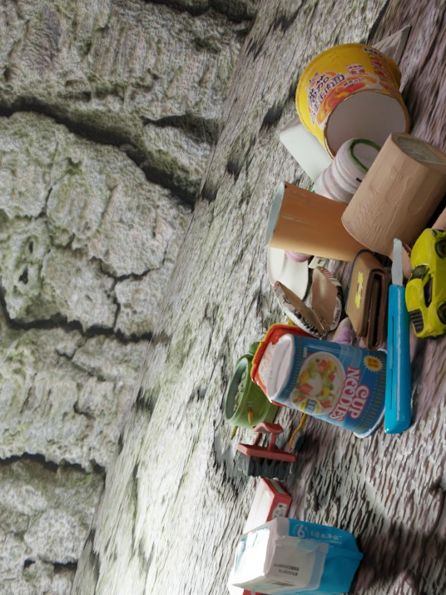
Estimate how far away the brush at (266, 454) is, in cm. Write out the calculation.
Edge pixels: (238, 453), (294, 453)
Real size across the line of sight ≈ 7.4 cm
Apparent size = 294 − 238 = 56 px
Focal length ≈ 760 px
Distance = focal length × real size / apparent size = 760 × 7.4 / 56 = 100.4 cm
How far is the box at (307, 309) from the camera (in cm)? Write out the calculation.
Edge pixels: (316, 266), (317, 338)
Real size across the line of sight ≈ 9.3 cm
Apparent size = √((317 − 316)² + (338 − 266)²) = 72 px
Distance = focal length × real size / apparent size = 760 × 9.3 / 72 = 98.2 cm
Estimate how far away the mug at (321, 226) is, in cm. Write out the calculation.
Edge pixels: (267, 228), (365, 247)
Real size across the line of sight ≈ 11.6 cm
Apparent size = √((365 − 267)² + (247 − 228)²) = 100 px
Distance = focal length × real size / apparent size = 760 × 11.6 / 100 = 88.2 cm
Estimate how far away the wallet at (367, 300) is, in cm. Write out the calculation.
Edge pixels: (370, 251), (364, 347)
Real size across the line of sight ≈ 10.2 cm
Apparent size = √((370 − 364)² + (347 − 251)²) = 96 px
Distance = focal length × real size / apparent size = 760 × 10.2 / 96 = 80.7 cm
